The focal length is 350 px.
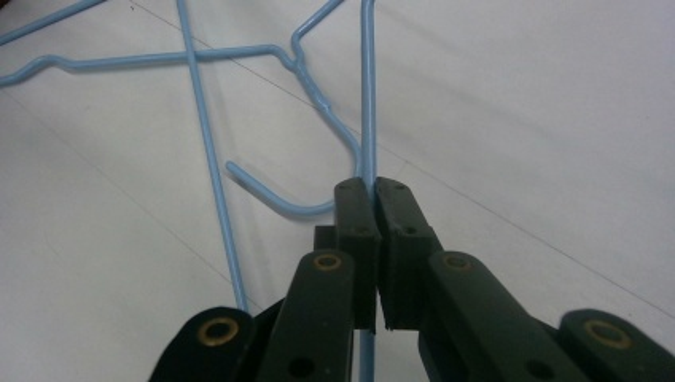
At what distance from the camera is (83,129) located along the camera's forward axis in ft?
0.626

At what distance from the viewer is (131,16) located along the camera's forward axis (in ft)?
0.692

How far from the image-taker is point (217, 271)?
0.158m

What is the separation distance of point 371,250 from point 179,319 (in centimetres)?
11.8

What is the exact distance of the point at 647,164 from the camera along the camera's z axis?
150 millimetres

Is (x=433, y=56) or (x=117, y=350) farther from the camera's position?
(x=433, y=56)

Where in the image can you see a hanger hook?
(271, 198)

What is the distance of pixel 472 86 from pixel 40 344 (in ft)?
0.778

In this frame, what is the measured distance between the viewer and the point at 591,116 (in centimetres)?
15.9

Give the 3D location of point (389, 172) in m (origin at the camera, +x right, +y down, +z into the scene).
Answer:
(0.025, -0.009, 0.163)

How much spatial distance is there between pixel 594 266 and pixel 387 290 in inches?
4.46

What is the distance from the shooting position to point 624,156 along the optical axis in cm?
15.2

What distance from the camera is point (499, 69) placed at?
0.172m

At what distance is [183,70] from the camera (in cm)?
19.4

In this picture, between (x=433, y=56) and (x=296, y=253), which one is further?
(x=433, y=56)

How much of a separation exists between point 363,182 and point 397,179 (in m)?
0.054

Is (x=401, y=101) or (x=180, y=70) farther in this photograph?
(x=180, y=70)

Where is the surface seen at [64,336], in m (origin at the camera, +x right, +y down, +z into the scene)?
(-0.125, 0.067, 0.157)
